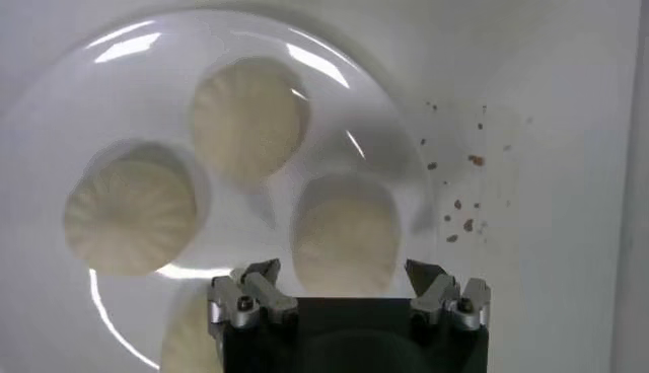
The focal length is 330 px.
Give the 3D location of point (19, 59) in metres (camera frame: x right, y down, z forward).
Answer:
(-0.217, -0.090, 0.232)

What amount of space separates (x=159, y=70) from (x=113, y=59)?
0.031 meters

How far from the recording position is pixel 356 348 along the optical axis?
12.9 centimetres

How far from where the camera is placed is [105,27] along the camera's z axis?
0.239 m

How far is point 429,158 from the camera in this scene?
0.904 feet

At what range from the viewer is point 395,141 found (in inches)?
10.20

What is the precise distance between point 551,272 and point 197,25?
1.154ft

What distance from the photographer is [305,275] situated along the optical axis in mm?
269

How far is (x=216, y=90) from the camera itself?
0.239m

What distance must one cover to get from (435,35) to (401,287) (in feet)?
0.691

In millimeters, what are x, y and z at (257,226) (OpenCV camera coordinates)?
(-54, 29, 252)

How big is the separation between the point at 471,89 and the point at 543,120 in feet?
0.237

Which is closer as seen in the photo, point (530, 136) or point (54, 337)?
point (54, 337)

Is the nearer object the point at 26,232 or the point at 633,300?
the point at 26,232

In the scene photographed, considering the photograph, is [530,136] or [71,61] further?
[530,136]

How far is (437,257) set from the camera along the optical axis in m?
0.276

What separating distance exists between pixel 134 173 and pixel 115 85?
62 millimetres

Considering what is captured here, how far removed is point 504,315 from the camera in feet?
0.941

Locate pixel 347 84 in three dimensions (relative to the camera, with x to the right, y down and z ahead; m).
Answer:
(0.014, -0.078, 0.250)

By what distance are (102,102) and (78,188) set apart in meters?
0.062

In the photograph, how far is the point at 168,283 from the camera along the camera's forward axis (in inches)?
9.60
